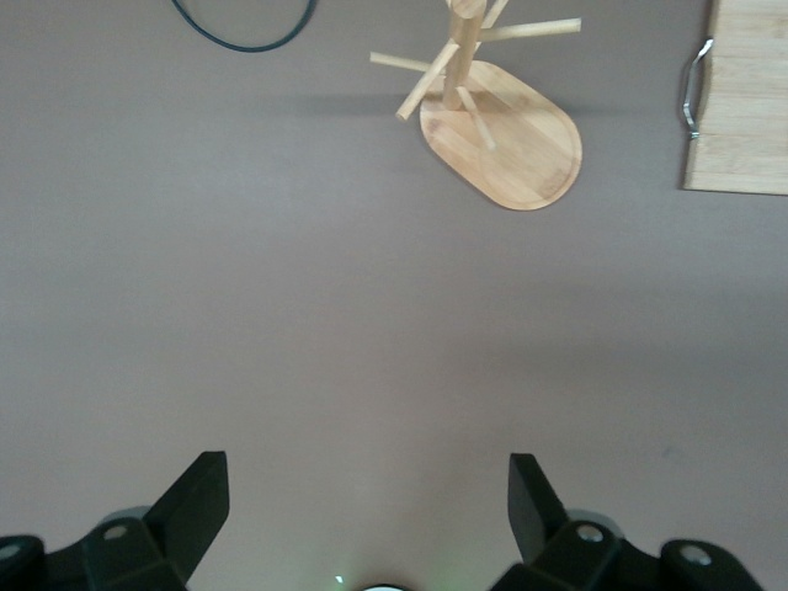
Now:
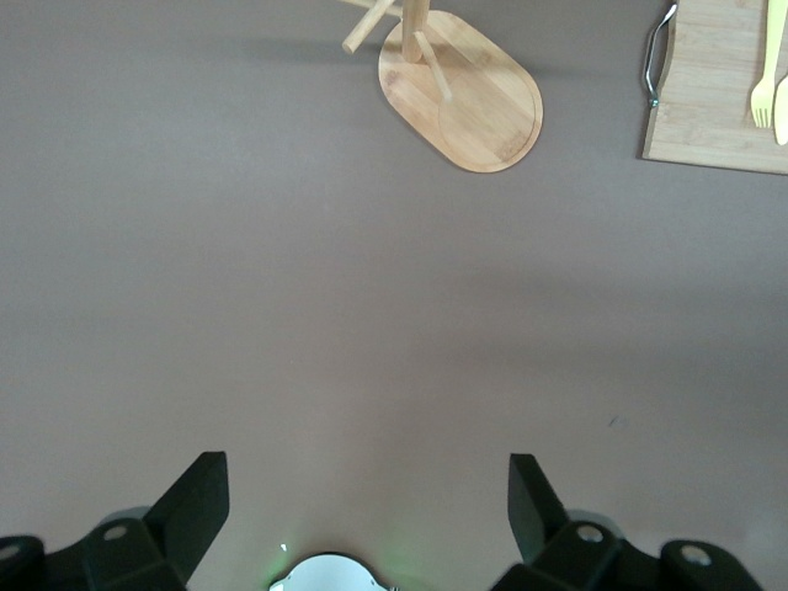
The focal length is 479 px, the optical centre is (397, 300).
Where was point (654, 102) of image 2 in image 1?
[693, 134]
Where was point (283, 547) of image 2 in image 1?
[339, 579]
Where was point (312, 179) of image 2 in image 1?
[359, 223]
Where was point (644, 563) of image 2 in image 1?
on the gripper
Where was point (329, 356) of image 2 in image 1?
[379, 391]
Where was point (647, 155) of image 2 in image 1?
[689, 186]
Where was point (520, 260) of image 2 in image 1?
[564, 293]
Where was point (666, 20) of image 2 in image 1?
[702, 55]
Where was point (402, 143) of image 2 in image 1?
[444, 185]
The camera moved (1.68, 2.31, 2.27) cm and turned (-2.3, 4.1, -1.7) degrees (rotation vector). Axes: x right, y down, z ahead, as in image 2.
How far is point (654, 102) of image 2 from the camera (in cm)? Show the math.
Match in image 1: (693, 134)
Lens distortion: small
Without the rotation = (693, 134) rotated by (2.3, -4.1, 1.7) degrees = (656, 128)
Disparity in y = 128 − 102 = 26 px
Pixels from centre = 128 − 300 = -172 px
Depth = (focal length × move down − pixels from centre × move ahead) ÷ disparity = (479 × 2.31 − (-172) × 2.27) ÷ 26 = (1106.49 − (-390.44)) ÷ 26 = 1496.93 ÷ 26 = 57.6 cm
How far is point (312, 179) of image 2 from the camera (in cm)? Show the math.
Match in image 1: (359, 223)
Lens distortion: small
Without the rotation = (359, 223) rotated by (2.3, -4.1, 1.7) degrees = (326, 201)
Disparity in y = 201 − 179 = 22 px
Pixels from centre = 201 − 300 = -99 px
Depth = (focal length × move down − pixels from centre × move ahead) ÷ disparity = (479 × 2.31 − (-99) × 2.27) ÷ 22 = (1106.49 − (-224.73)) ÷ 22 = 1331.22 ÷ 22 = 60.5 cm
